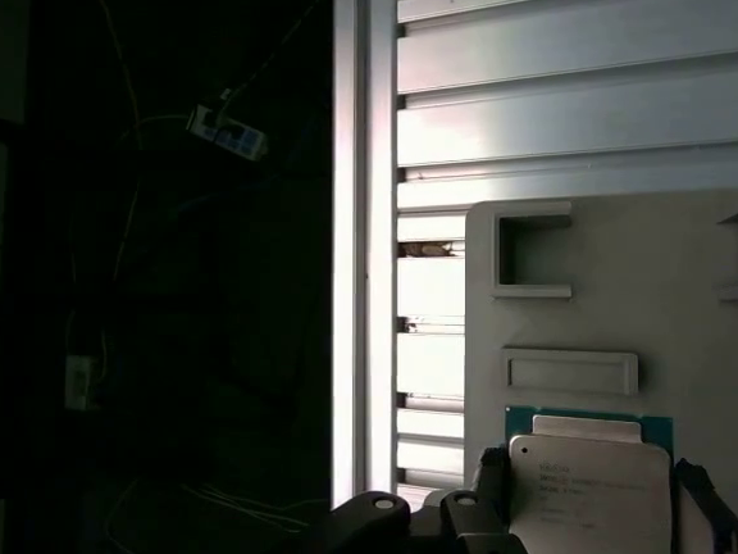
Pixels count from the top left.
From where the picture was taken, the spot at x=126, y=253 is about 53 inches away.
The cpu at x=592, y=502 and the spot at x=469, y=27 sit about 9 inches from each other.
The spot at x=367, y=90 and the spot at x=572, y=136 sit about 4 inches from each other.
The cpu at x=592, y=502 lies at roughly 6 inches from the camera.
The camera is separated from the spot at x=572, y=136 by 9 inches.
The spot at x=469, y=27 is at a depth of 10 inches.
